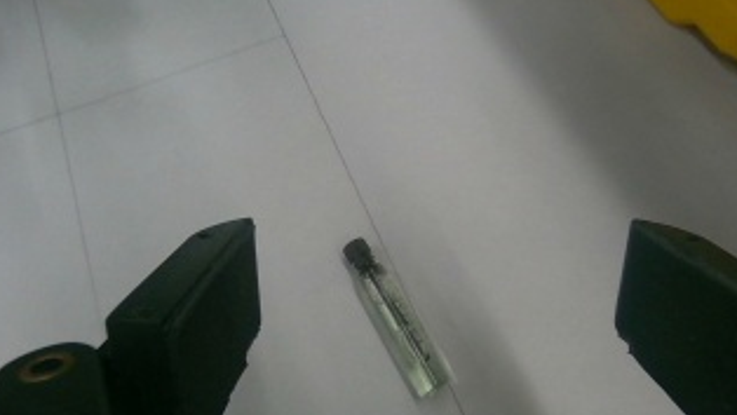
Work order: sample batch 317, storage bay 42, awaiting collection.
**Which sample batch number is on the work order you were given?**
Batch 317

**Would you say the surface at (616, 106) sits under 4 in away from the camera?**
no

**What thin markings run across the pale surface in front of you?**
Lines

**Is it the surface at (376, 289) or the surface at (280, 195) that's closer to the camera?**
the surface at (376, 289)

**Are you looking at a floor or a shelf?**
Floor

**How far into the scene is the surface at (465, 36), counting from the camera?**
8.1 in

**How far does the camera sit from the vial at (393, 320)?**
5.9 in

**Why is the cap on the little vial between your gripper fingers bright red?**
The cap isn't bright red; it's black.

